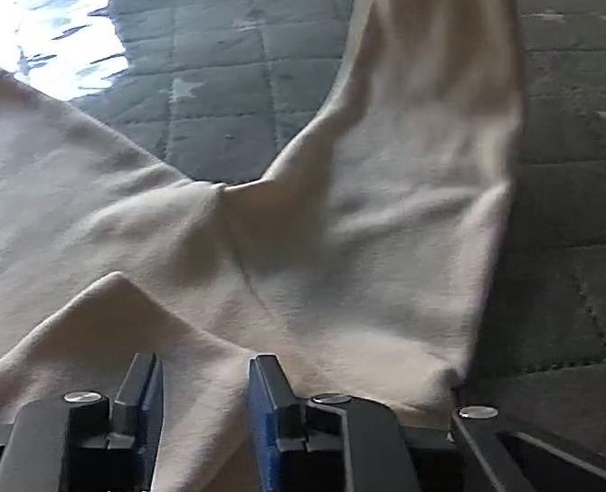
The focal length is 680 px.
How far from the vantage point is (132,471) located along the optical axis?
10.0 centimetres

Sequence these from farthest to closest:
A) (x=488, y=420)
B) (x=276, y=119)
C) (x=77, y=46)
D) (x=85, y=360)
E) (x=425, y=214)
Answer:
(x=77, y=46), (x=276, y=119), (x=425, y=214), (x=85, y=360), (x=488, y=420)

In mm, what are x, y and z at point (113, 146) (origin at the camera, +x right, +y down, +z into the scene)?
(-86, -45, 294)

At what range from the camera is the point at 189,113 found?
332 millimetres

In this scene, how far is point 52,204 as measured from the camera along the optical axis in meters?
0.272

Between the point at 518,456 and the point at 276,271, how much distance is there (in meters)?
0.148

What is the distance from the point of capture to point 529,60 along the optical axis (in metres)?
0.364

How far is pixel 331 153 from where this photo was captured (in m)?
0.282

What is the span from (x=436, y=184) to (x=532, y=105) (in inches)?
3.85

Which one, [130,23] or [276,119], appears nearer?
[276,119]

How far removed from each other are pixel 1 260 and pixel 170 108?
12.7 cm

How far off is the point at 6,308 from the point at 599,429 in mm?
207

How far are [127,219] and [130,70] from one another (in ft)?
0.494

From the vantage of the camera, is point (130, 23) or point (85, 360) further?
point (130, 23)

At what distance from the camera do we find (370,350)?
204mm

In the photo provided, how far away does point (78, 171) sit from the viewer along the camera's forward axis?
0.941ft

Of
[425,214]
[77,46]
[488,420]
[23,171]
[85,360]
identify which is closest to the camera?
[488,420]

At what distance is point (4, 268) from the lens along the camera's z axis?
9.69 inches

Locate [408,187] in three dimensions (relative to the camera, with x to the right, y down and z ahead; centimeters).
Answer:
(4.3, -2.3, 26.9)

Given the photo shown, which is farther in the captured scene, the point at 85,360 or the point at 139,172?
the point at 139,172

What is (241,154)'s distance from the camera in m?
0.301

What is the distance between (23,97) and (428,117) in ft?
0.693

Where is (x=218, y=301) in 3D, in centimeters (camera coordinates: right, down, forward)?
(-2.8, 1.9, 22.3)
